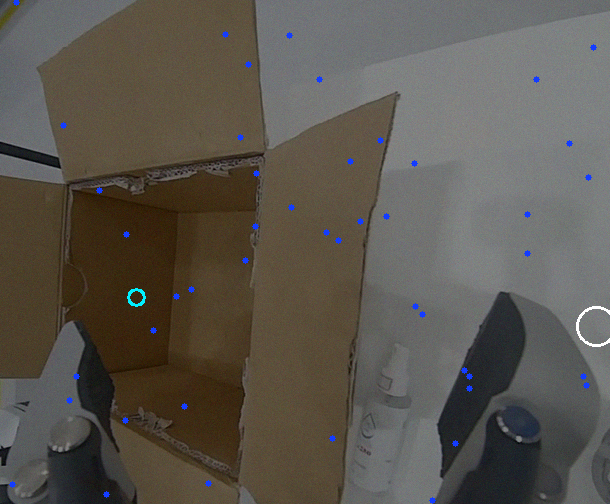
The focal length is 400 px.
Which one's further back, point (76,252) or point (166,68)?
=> point (76,252)
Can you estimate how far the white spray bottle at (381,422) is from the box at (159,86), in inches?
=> 13.3
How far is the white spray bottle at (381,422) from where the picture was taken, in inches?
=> 13.8
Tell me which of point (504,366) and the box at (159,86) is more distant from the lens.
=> box at (159,86)
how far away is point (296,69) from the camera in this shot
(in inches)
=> 50.3
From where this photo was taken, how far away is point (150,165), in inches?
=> 14.0
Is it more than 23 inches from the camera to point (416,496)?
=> no
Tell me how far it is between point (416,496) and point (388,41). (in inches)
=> 43.1
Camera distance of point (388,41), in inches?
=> 43.4
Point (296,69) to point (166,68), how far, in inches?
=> 41.5
